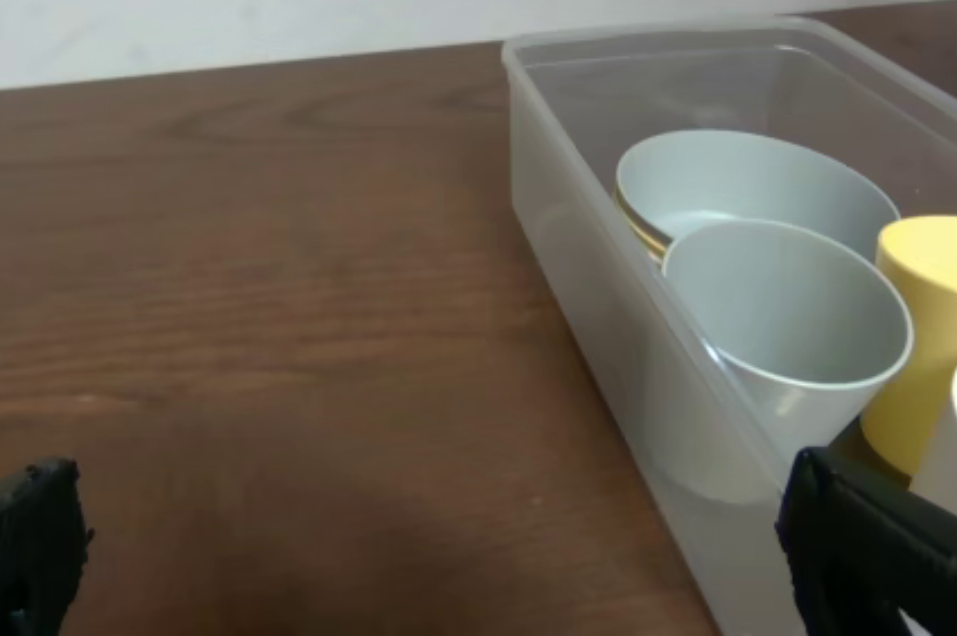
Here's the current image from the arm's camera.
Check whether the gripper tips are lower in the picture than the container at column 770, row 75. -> yes
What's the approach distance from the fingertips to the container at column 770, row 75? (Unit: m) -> roughly 0.335 metres
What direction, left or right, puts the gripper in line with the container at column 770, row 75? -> right
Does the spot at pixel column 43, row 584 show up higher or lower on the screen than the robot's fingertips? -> lower
